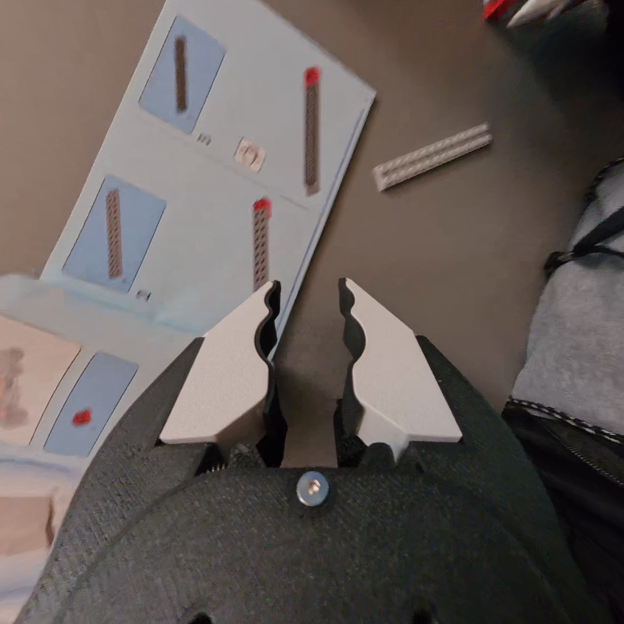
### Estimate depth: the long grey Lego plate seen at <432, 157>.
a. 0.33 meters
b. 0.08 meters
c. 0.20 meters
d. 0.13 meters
c

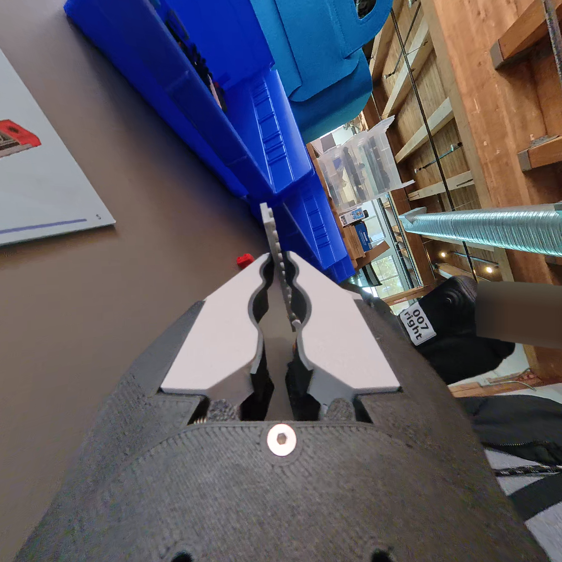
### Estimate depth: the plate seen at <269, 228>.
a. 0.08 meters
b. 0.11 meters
b

